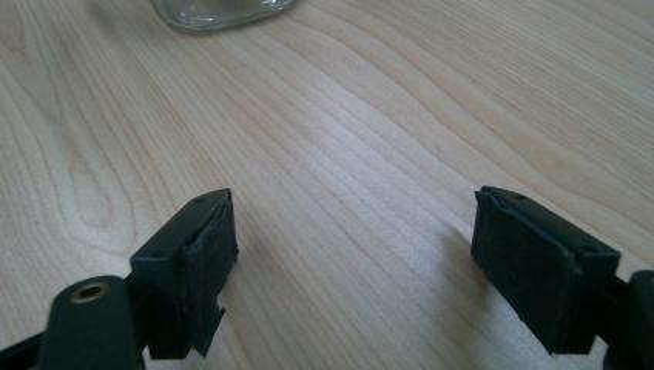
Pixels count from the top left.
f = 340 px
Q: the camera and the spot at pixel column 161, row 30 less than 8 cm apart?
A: nope
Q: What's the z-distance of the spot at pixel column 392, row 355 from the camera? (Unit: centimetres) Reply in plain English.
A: Measured from the camera, the spot at pixel column 392, row 355 is 9.0 cm away.
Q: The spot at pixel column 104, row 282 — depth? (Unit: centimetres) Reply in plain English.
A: The distance from the camera to the spot at pixel column 104, row 282 is 6.0 cm.
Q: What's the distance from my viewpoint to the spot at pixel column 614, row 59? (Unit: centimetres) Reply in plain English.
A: In camera coordinates, the spot at pixel column 614, row 59 has a depth of 14.8 cm.
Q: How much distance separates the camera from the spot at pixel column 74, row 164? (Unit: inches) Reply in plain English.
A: The spot at pixel column 74, row 164 has a depth from the camera of 4.7 in.
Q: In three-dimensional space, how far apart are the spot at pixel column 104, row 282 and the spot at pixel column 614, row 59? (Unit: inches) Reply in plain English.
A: The 3D distance between the spot at pixel column 104, row 282 and the spot at pixel column 614, row 59 comes to 8.1 in.
